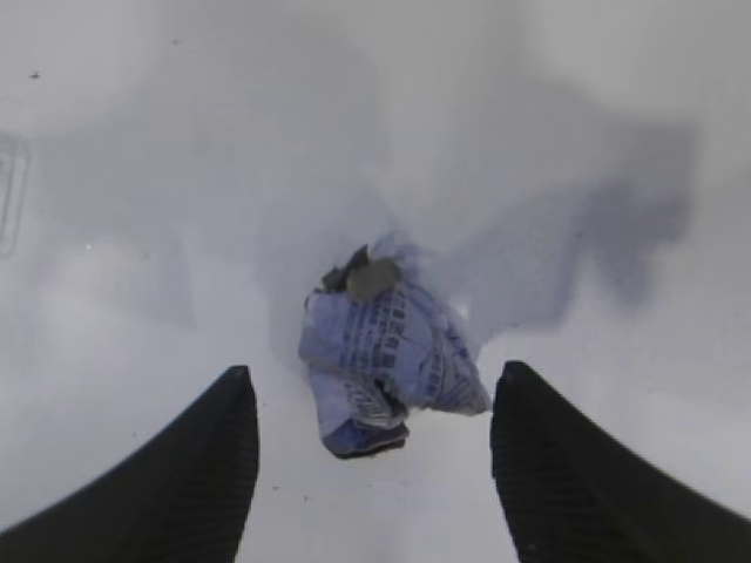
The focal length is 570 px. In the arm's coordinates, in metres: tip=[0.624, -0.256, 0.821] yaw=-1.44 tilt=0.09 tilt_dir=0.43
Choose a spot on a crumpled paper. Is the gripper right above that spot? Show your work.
Crumpled paper: at (388, 353)
Where the gripper would land: (372, 377)
Error right in the image ≈ 0.004 m
Error up in the image ≈ 0.005 m
Image right, in the arm's axes = (cos(yaw), sin(yaw)) = (cos(-1.44), sin(-1.44)) = (0.130, -0.991)
Image up, in the arm's axes = (-sin(yaw), cos(yaw)) = (0.991, 0.130)
Move = error right × image right + error up × image up = 0.004 × (0.130, -0.991) + 0.005 × (0.991, 0.130) = (0.005, -0.003) m
Goal = tip + move = (0.624, -0.256) + (0.005, -0.003) = (0.629, -0.259) m
Distance to move = √(0.005² + (-0.003)²) = 0.006 m
Lined up (within 0.02 m)? 0.006 < 0.02, so yes
